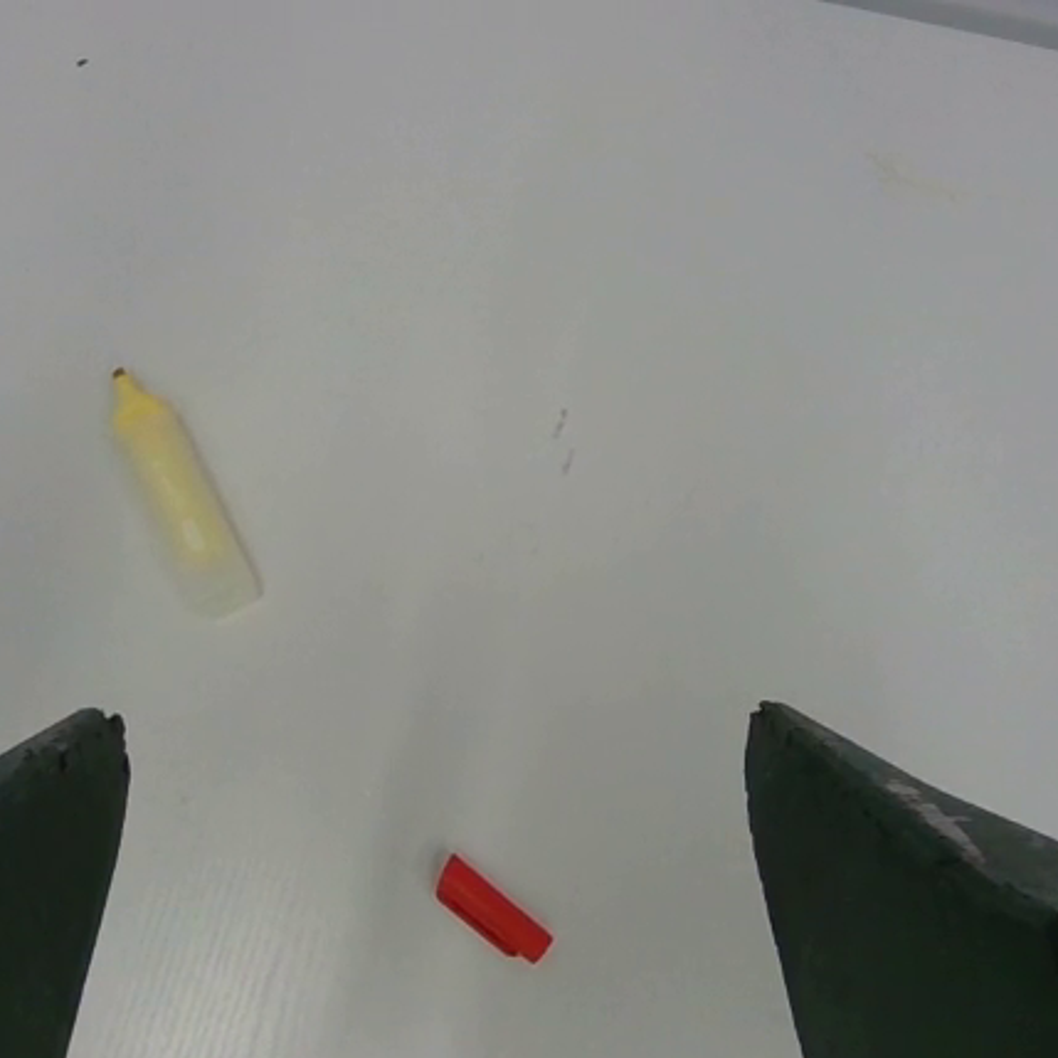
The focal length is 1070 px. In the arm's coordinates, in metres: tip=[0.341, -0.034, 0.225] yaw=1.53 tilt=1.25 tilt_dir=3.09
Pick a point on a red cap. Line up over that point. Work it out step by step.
Red cap: at (469, 893)
Where the gripper would land: (412, 884)
Offset right in the picture ≈ 0.018 m
Offset up in the picture ≈ -0.003 m
Picture right, in the arm's axes = (cos(yaw), sin(yaw)) = (cos(1.53), sin(1.53)) = (0.041, 0.999)
Picture up, in the arm's axes = (-sin(yaw), cos(yaw)) = (-0.999, 0.041)
Move = offset right × picture right + offset up × picture up = 0.018 × (0.041, 0.999) + (-0.003) × (-0.999, 0.041) = (0.004, 0.018) m
New position = tip + move = (0.341, -0.034) + (0.004, 0.018) = (0.345, -0.016) m
Length of the move = √(0.004² + 0.018²) = 0.018 m
Lined up already (within 0.02 m)? 0.018 < 0.02, so yes
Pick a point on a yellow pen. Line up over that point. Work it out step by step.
Yellow pen: at (186, 511)
Where the gripper would land: (412, 884)
Offset right in the picture ≈ -0.080 m
Offset up in the picture ≈ 0.125 m
Picture right, in the arm's axes = (cos(yaw), sin(yaw)) = (cos(1.53), sin(1.53)) = (0.041, 0.999)
Picture up, in the arm's axes = (-sin(yaw), cos(yaw)) = (-0.999, 0.041)
Move = offset right × picture right + offset up × picture up = -0.080 × (0.041, 0.999) + 0.125 × (-0.999, 0.041) = (-0.128, -0.075) m
New position = tip + move = (0.341, -0.034) + (-0.128, -0.075) = (0.213, -0.109) m
Length of the move = √((-0.128)² + (-0.075)²) = 0.148 m
Lined up already (within 0.02 m)? 0.148 ≥ 0.02, so no
